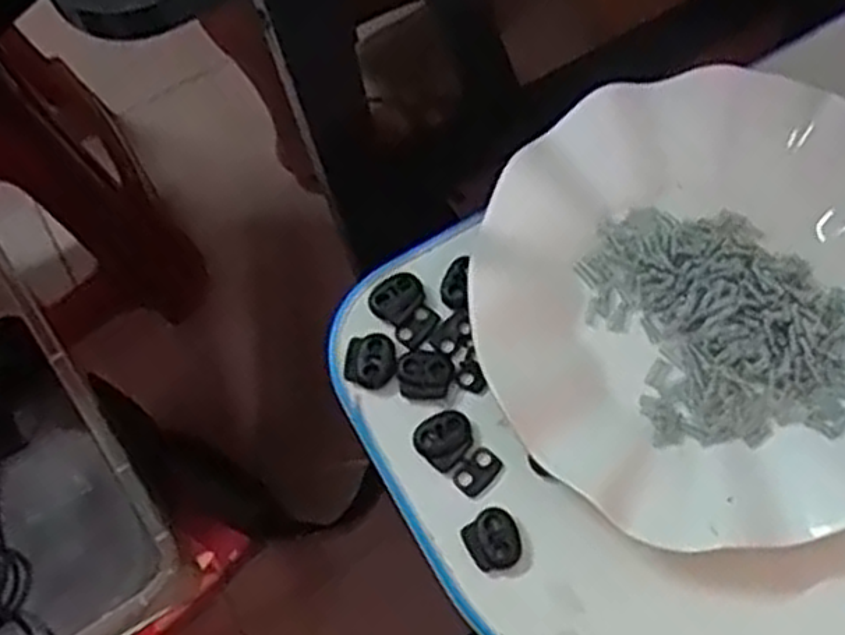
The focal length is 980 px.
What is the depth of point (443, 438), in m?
0.363
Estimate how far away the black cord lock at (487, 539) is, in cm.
35.2
